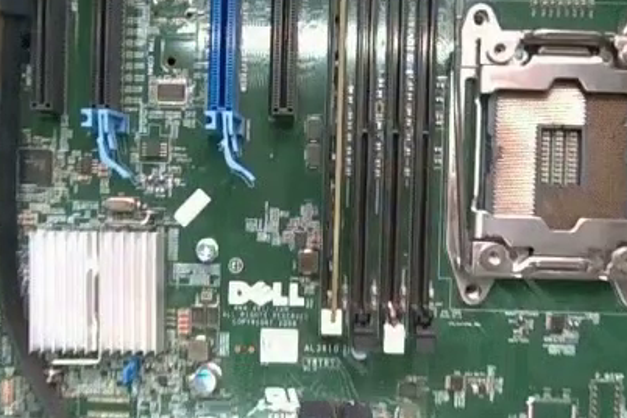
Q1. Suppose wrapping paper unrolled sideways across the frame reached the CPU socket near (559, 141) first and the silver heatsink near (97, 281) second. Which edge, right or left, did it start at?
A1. Right

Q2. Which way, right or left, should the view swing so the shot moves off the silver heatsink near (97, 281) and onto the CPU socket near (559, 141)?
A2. Right

